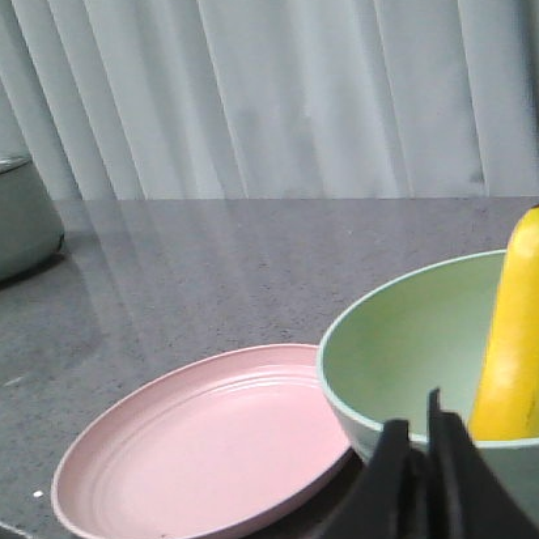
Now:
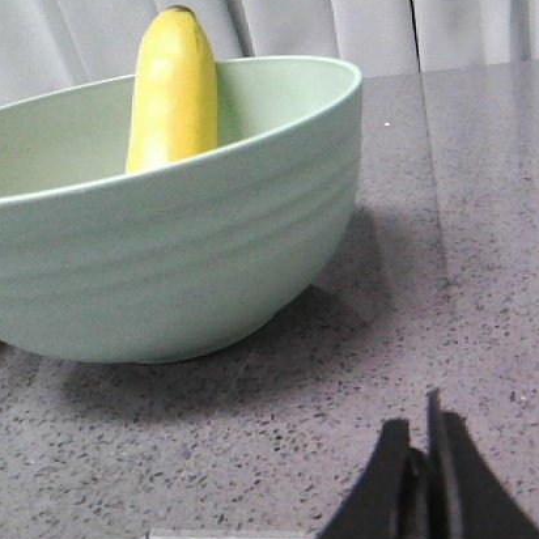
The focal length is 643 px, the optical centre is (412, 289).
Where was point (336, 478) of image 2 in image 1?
out of view
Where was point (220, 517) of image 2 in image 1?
out of view
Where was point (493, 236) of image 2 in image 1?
out of view
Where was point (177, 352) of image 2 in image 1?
out of view
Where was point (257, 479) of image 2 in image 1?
out of view
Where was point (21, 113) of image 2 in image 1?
[408, 283]
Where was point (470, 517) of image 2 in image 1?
on the gripper
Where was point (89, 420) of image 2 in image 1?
out of view
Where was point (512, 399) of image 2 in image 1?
out of view
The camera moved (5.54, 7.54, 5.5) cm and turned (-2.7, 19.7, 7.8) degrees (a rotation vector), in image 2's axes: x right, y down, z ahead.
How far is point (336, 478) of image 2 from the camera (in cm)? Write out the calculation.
Same point in image 1: out of view, so can't triangulate
Depth ~ 21.1 cm
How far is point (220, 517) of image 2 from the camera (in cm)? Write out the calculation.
Same point in image 1: out of view, so can't triangulate
Depth ~ 20.3 cm
